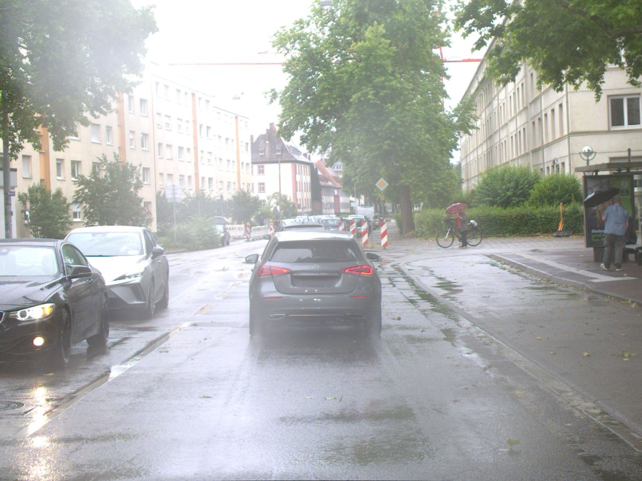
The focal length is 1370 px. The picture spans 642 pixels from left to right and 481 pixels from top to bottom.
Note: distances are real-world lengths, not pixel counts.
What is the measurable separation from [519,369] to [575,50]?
2307 cm

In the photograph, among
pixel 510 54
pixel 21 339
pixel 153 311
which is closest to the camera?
pixel 21 339

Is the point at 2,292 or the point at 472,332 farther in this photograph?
the point at 472,332

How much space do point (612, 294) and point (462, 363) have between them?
37.8ft

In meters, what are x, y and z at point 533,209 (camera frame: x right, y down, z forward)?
(9.42, -1.35, 60.95)

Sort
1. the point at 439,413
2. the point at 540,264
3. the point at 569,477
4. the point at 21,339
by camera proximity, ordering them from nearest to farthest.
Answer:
the point at 569,477, the point at 21,339, the point at 439,413, the point at 540,264

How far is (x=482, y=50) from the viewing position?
31.7 meters

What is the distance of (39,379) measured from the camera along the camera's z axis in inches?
552

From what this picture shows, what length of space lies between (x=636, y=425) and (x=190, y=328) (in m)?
10.7

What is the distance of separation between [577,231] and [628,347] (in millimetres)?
43263

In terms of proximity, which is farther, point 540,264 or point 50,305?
point 540,264

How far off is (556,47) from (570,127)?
113 ft

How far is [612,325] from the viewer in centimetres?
1921

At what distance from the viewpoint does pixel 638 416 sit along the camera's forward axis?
10.5m

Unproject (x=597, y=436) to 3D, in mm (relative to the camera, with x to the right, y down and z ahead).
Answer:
(1973, 1393, 9836)

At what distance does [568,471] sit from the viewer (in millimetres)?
8372

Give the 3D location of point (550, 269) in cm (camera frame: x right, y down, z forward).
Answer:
(566, 71, 3396)

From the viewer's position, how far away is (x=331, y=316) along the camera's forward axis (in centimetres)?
1746

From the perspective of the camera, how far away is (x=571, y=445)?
924 centimetres

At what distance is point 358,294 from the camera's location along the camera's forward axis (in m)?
17.5

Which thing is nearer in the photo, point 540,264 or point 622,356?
point 622,356

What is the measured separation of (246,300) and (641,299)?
28.7 feet

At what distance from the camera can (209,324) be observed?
20.6m
